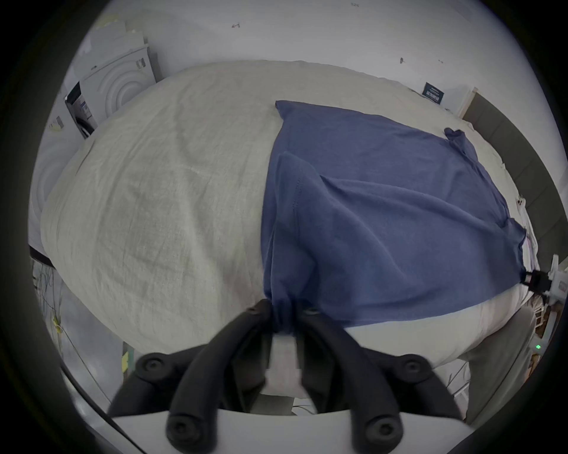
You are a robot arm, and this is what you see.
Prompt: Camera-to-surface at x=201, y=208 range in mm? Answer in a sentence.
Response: From the lens, the surface at x=201, y=208 is about 147 millimeters away.

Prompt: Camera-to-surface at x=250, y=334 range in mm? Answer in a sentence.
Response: From the lens, the surface at x=250, y=334 is about 69 millimeters away.

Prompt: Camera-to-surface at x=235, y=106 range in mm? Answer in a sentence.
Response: From the lens, the surface at x=235, y=106 is about 242 millimeters away.

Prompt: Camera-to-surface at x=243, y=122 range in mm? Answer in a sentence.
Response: From the lens, the surface at x=243, y=122 is about 215 millimeters away.

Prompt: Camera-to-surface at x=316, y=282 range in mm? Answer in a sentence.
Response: From the lens, the surface at x=316, y=282 is about 127 millimeters away.

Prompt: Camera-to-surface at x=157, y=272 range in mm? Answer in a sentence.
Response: From the lens, the surface at x=157, y=272 is about 118 millimeters away.

